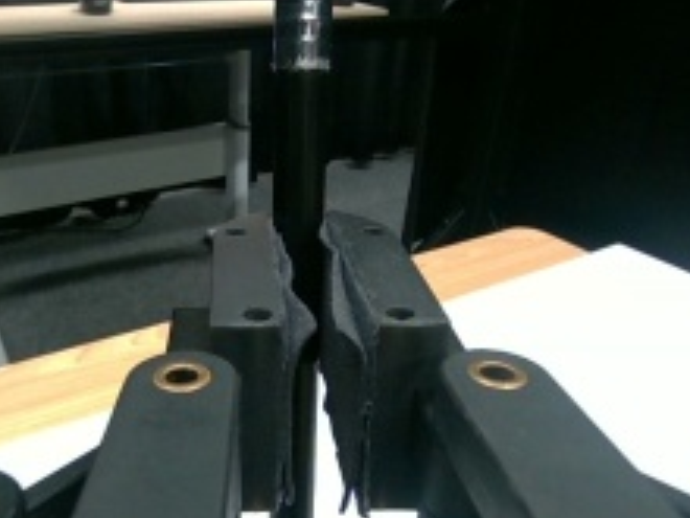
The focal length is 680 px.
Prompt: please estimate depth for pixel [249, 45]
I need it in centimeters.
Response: approx. 121.7 centimeters

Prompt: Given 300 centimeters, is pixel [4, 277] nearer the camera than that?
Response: yes

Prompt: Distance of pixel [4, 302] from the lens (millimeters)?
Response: approx. 1668 millimeters

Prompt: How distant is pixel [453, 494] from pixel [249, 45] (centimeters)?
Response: approx. 122.3 centimeters

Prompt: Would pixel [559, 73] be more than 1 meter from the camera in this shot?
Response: yes

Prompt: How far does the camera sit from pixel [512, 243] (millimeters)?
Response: approx. 686 millimeters

